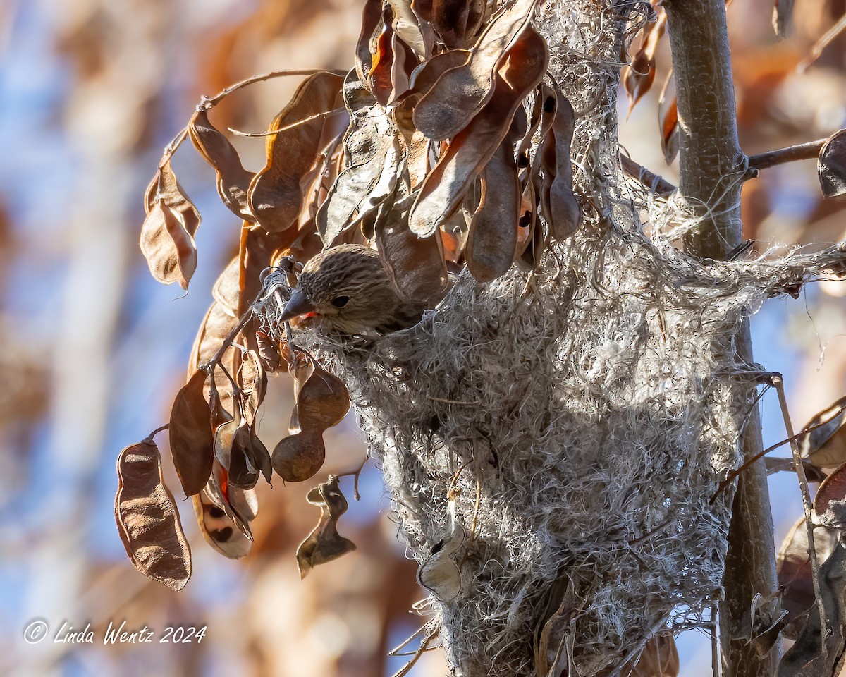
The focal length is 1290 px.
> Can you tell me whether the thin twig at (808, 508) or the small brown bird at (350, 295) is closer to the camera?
Looks like the thin twig.
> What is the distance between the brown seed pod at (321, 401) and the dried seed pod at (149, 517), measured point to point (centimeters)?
About 5.5 cm, straight-line.
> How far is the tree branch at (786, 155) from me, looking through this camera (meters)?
It's roughly 0.392 m from the lens.
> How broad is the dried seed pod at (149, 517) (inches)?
Roughly 0.6 in.
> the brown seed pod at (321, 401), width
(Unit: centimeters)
roughly 1.4 cm
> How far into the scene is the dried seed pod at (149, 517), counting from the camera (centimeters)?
About 34.6 cm.
